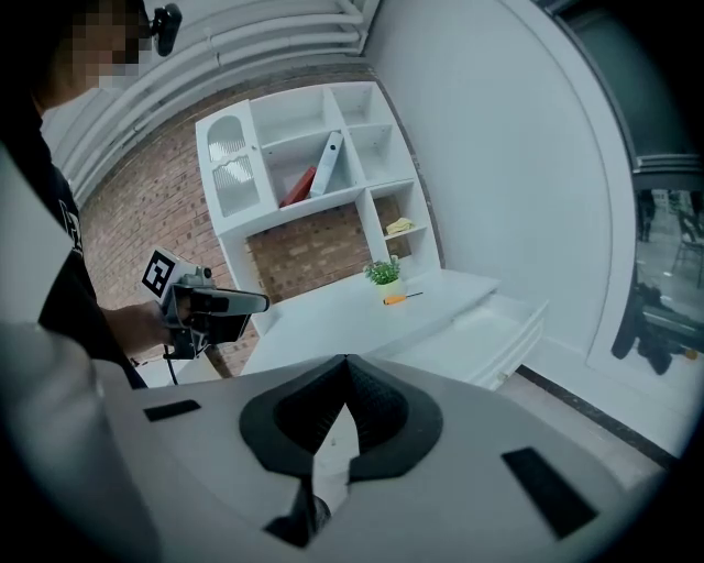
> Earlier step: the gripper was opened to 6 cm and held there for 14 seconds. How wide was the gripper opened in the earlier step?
6 cm.
> What distance separates the point at x=450, y=279 from the camera? Roughly is fine. Reply in plain English.
The distance from the camera to the point at x=450, y=279 comes out to 67 cm.
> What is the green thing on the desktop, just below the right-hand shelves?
It is a small leafy plant in a pale pot.
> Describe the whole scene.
A white desk with a shelving unit above it stands against a brick wall, and a drawer on its right side is open. A person in dark clothes on the left has a gripper device at their hand. Part of another gripper fills the bottom of the view.
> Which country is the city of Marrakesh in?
Marrakesh is in Morocco.
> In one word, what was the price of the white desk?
Unknown.
